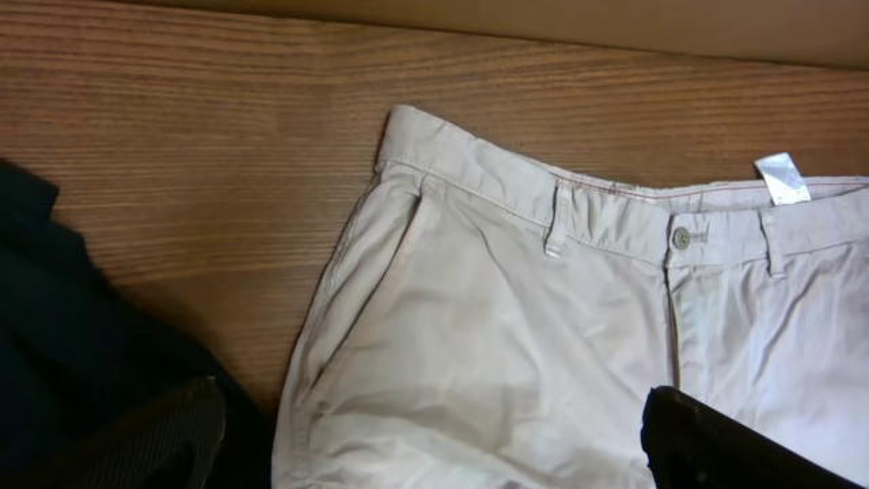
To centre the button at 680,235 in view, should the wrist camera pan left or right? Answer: Right
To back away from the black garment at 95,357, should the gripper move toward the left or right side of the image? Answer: Right
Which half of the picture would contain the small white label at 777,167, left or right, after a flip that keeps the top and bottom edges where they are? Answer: Left
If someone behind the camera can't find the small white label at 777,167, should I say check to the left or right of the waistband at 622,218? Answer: Right
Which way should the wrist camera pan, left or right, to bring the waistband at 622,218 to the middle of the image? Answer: Right
